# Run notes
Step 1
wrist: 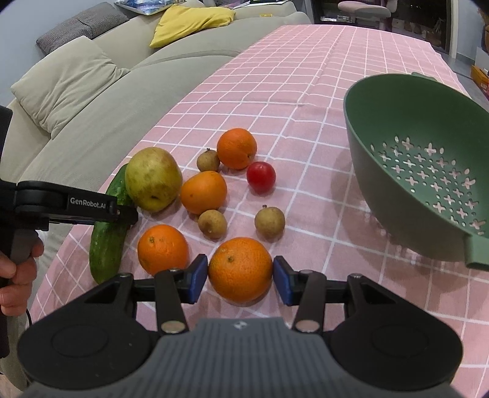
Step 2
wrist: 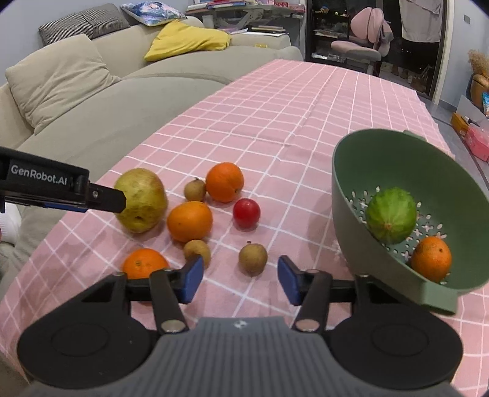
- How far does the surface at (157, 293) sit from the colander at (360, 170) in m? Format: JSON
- {"answer_m": 0.242}
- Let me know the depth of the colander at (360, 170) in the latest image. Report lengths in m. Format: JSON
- {"answer_m": 0.235}
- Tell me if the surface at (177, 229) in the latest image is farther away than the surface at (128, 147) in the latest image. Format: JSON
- {"answer": false}
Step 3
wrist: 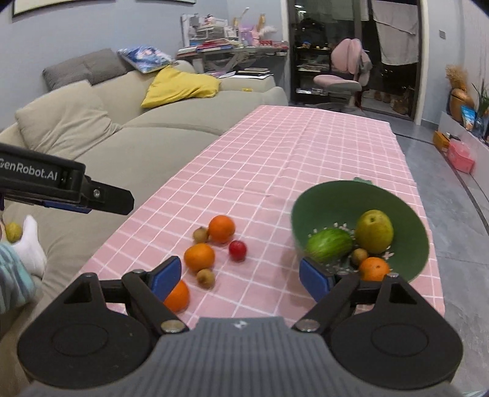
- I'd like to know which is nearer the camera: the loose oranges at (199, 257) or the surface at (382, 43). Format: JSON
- {"answer": "loose oranges at (199, 257)"}
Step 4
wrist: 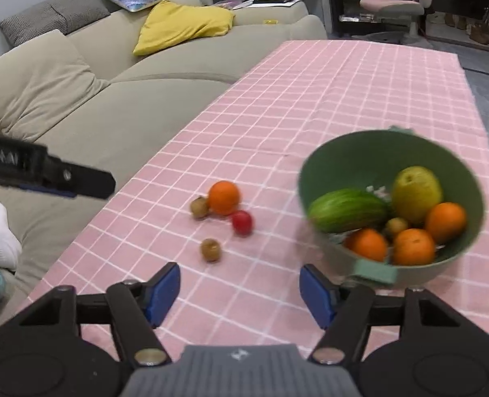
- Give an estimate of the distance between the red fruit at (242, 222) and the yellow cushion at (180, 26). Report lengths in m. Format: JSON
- {"answer_m": 1.215}
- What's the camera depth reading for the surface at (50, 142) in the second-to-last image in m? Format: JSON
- {"answer_m": 0.642}
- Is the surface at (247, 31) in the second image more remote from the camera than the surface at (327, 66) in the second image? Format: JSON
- {"answer": true}
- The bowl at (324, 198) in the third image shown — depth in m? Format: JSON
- {"answer_m": 0.339}
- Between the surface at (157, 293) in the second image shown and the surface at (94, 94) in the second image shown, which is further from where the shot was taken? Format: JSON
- {"answer": "surface at (94, 94) in the second image shown"}
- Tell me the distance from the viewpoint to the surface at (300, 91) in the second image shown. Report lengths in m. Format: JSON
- {"answer_m": 0.514}
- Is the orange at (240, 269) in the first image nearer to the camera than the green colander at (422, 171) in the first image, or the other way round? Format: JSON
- {"answer": "orange"}
